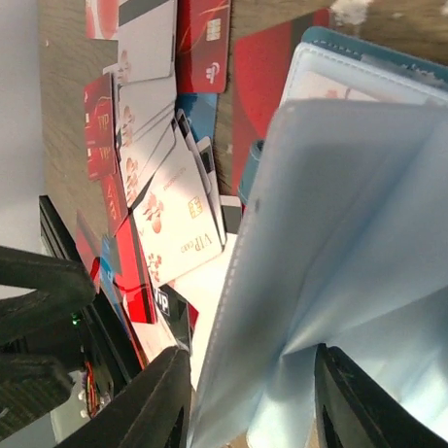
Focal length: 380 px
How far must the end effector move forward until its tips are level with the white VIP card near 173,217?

I'd say 12.8 cm.

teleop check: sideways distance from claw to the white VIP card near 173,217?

4.5 cm to the left to line up with the white VIP card near 173,217.

